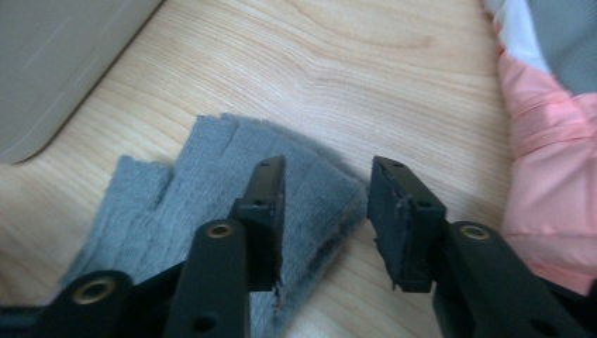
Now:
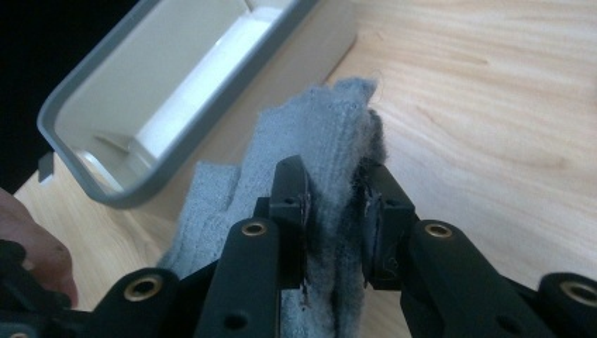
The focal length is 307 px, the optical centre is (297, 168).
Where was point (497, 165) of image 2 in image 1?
[365, 50]
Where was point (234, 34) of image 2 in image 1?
out of view
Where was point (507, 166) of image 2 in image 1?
[375, 51]
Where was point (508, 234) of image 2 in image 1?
[374, 120]
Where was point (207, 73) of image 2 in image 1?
out of view
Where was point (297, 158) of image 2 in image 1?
moved
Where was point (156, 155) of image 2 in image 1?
out of view
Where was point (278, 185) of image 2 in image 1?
on the gripper
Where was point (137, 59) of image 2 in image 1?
out of view
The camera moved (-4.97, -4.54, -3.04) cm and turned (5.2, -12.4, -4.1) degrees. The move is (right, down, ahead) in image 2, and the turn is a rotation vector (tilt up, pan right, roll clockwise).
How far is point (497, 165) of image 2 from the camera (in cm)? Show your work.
Match in image 1: (365, 50)
Lens distortion: small
Without the rotation = (365, 50) rotated by (-5.2, 12.4, 4.1) degrees = (444, 81)
Disparity in y = 81 - 165 = -84 px
Pixels from centre = 81 - 168 = -87 px
Depth = (focal length · move down - pixels from centre · move ahead) / disparity = (307 · (-4.54) - (-87) · (-3.04)) / (-84) = (-1393.78 - 264.48) / (-84) = -1658.26 / (-84) = 19.7 cm
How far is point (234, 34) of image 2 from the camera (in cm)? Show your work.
Match in image 1: out of view, so can't triangulate
Depth ≈ 37.3 cm
